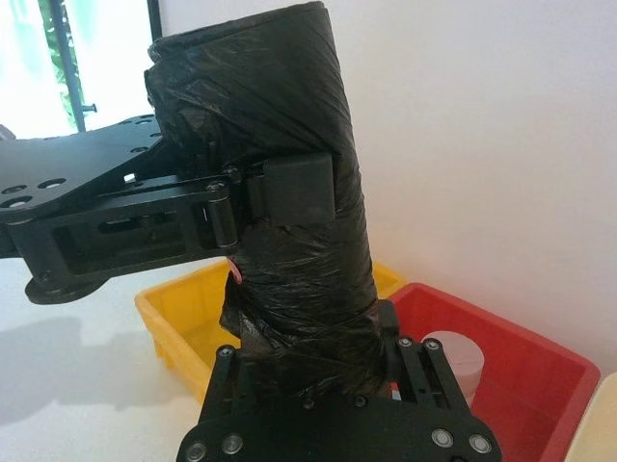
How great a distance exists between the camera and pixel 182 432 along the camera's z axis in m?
0.328

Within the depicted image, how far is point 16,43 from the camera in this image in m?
2.030

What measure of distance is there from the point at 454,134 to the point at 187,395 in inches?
14.93

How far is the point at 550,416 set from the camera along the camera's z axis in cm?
33.9

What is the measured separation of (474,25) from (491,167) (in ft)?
0.454

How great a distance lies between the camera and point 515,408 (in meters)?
0.349

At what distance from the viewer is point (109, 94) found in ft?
4.090

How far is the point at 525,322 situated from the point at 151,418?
38.8cm

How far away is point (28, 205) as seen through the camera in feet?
0.269

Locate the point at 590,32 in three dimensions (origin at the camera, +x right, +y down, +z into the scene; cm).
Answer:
(22.6, -15.9, 30.3)

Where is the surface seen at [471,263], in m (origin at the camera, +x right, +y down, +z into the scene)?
(0.186, 0.038, 0.433)

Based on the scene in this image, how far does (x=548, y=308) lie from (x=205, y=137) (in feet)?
1.347

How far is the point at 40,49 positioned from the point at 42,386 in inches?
90.87

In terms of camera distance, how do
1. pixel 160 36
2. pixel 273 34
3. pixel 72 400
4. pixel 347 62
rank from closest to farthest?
pixel 273 34
pixel 72 400
pixel 347 62
pixel 160 36

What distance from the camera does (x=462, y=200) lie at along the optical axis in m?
0.419

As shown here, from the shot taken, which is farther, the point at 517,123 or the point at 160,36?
the point at 160,36

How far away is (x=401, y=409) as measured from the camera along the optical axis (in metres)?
0.108

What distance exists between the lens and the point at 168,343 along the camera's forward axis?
1.088 ft

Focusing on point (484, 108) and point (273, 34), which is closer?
point (273, 34)

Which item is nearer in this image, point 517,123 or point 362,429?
point 362,429

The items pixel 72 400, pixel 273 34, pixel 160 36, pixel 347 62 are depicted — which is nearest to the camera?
pixel 273 34

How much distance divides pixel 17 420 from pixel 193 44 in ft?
1.317

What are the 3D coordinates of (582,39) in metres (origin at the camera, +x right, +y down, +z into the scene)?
(0.223, -0.156, 0.307)
